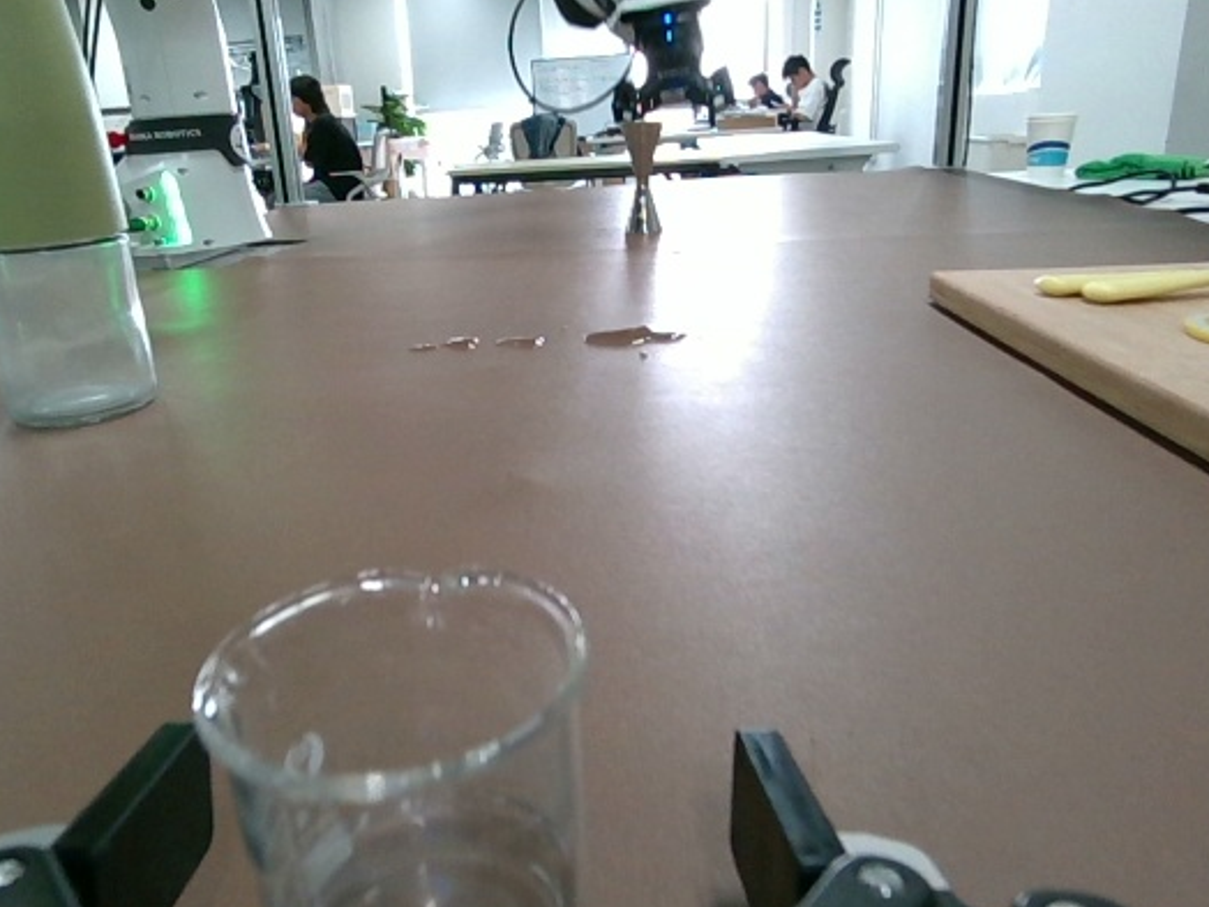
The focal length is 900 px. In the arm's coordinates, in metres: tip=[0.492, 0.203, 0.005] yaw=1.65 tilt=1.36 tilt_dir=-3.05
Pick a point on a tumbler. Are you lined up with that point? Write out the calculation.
Tumbler: pixel (400, 790)
Spot straight below the gripper: (488, 811)
Error right in the image ~ -0.010 m
Error up in the image ~ -0.023 m (measured in the arm's xy plane; from this camera angle, the point appears above the landing spot)
Image right, in the arm's axes = (cos(yaw), sin(yaw)) = (cos(1.65), sin(1.65)) = (-0.079, 0.997)
Image up, in the arm's axes = (-sin(yaw), cos(yaw)) = (-0.997, -0.079)
Move = error right * image right + error up * image up = -0.010 * (-0.079, 0.997) + (-0.023) * (-0.997, -0.079) = (0.024, -0.008) m
Target = tip + move = (0.492, 0.203) + (0.024, -0.008) = (0.516, 0.195) m
Length of the move = sqrt(0.024**2 + (-0.008)**2) = 0.025 m
Lined up (within 0.02 m)? 0.025 >= 0.02, so no
